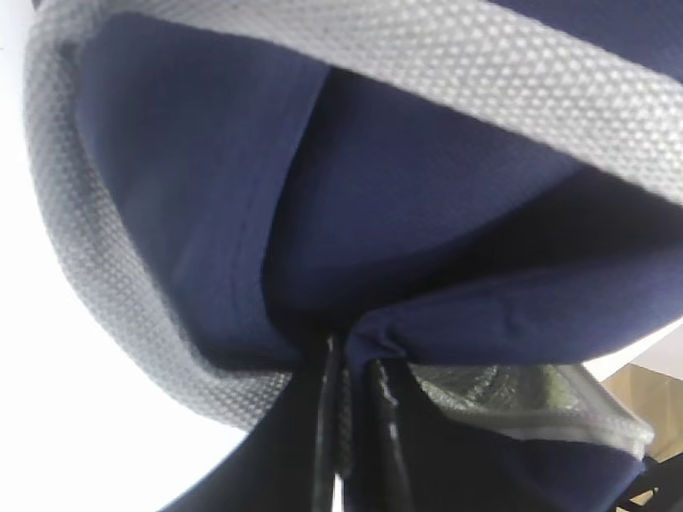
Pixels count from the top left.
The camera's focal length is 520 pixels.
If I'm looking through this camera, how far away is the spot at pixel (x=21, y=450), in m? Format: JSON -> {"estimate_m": 0.204}
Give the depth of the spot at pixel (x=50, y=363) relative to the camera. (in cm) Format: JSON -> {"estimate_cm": 20.5}
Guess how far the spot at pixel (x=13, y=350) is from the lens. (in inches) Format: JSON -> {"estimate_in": 7.8}
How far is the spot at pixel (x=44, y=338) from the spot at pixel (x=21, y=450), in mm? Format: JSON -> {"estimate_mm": 44}
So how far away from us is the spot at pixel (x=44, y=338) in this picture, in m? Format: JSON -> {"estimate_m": 0.203}
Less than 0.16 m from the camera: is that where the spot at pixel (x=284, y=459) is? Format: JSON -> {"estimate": true}
